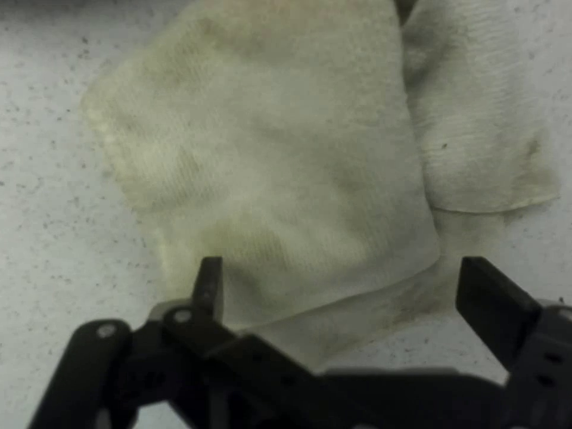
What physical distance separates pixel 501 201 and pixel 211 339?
0.130 meters

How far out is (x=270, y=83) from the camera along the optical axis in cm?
13.9

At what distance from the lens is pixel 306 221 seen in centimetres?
16.2

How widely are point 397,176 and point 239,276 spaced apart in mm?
73

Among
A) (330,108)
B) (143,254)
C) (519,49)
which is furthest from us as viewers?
(143,254)

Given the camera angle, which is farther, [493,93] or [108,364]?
[493,93]

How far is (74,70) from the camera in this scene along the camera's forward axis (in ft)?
0.520

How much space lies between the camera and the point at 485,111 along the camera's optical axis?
159 millimetres

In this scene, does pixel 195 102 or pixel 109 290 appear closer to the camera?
pixel 195 102

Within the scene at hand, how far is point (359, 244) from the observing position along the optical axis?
0.161 meters

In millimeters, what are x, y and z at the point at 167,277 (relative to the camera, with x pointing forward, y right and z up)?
(195, -54, -29)

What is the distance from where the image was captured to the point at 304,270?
0.169 metres

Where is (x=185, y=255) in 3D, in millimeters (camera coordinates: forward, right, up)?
(187, -44, -18)

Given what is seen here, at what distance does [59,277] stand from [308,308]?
0.116 m

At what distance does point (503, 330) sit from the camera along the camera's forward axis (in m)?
0.135

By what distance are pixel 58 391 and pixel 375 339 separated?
0.169 m

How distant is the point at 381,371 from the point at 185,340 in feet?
0.150

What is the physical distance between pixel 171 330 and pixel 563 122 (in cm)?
17.1

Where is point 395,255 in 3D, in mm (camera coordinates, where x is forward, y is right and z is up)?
(167, 41, -15)

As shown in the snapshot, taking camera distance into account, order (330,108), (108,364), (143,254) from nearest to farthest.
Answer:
(108,364), (330,108), (143,254)

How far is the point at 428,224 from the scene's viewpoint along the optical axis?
6.62 inches

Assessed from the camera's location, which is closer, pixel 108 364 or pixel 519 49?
pixel 108 364

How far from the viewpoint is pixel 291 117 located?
0.468 feet
